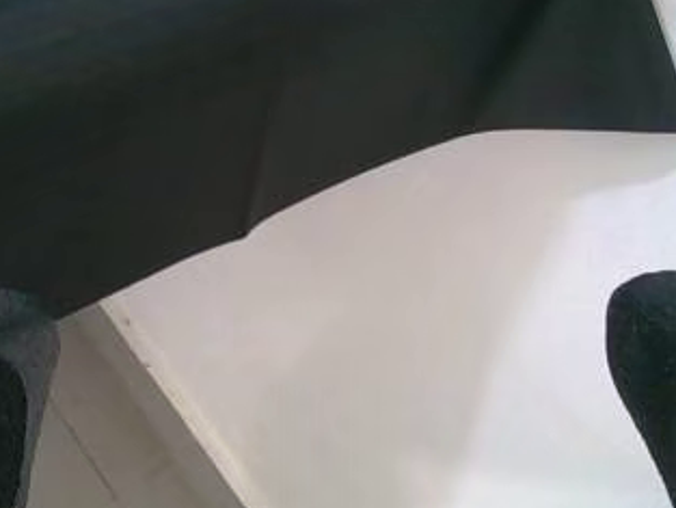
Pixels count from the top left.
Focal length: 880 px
Are the camera and the surface at (20, 89) separated by more than 19 inches? True or false?
False.
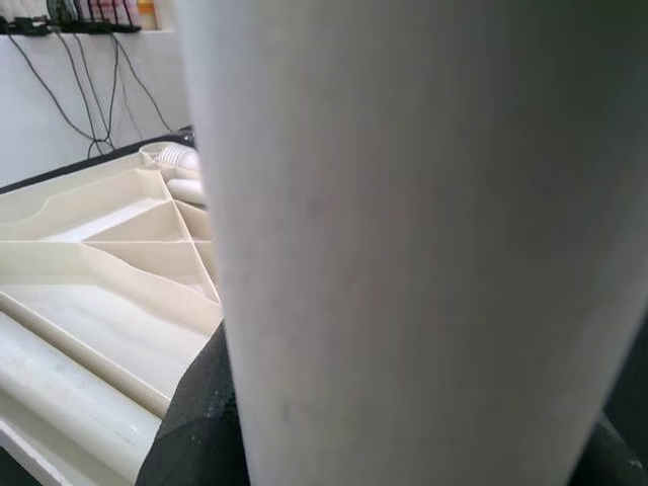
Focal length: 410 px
Are the camera and the surface at (629, 89) separated by more than 0.7 inches? True or false?
True.
